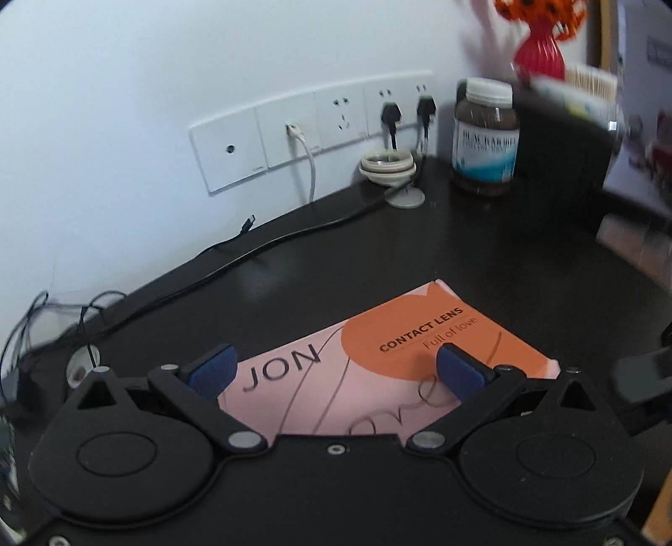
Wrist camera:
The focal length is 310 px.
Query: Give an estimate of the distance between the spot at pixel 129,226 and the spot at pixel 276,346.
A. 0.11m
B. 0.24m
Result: B. 0.24m
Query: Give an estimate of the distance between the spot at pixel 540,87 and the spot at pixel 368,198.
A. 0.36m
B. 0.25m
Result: A. 0.36m
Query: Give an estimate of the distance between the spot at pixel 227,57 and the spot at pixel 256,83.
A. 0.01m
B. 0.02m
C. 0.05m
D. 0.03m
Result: C. 0.05m
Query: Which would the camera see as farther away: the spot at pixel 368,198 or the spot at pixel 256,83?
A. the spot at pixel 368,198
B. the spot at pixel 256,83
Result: A. the spot at pixel 368,198
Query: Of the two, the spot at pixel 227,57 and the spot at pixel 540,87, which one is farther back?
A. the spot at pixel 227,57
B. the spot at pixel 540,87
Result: B. the spot at pixel 540,87
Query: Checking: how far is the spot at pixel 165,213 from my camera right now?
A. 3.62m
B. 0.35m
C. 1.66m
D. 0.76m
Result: B. 0.35m
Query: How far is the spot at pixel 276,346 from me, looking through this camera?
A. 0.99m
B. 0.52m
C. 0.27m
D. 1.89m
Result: C. 0.27m
